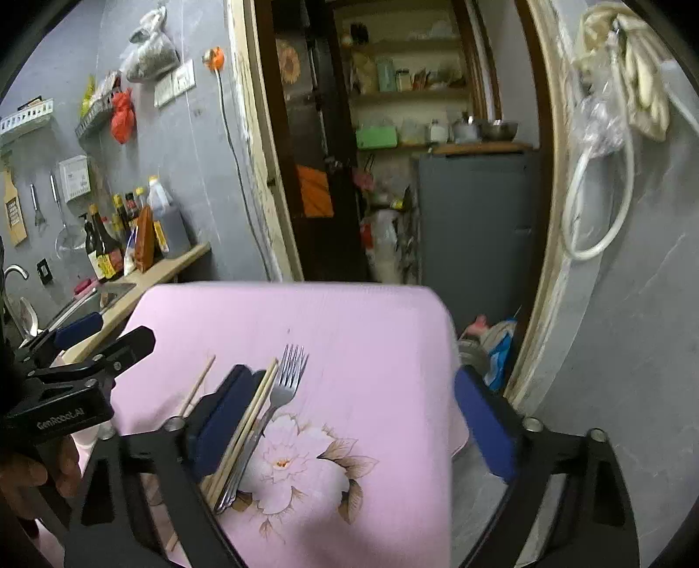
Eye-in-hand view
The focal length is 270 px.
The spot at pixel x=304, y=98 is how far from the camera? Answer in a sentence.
Relative to the camera, the spot at pixel x=304, y=98 sits at a depth of 1.109 m.

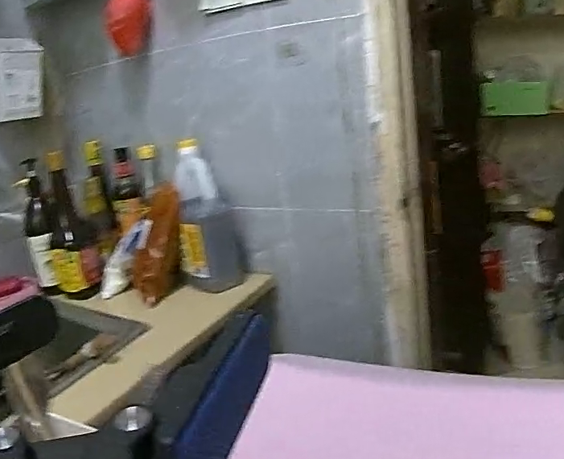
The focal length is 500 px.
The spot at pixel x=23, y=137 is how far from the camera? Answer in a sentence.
Relative to the camera, the spot at pixel x=23, y=137 sits at a depth of 0.970 m.

